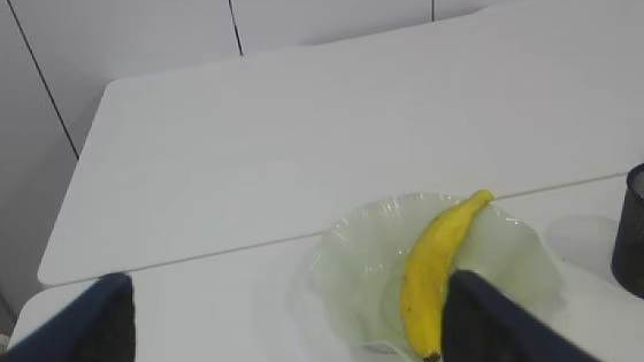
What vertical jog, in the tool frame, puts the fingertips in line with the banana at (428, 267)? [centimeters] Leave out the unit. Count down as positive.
20.9

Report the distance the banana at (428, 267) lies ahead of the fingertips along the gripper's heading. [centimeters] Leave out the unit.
36.2

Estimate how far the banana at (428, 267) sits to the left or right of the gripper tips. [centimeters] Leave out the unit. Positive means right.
13.7

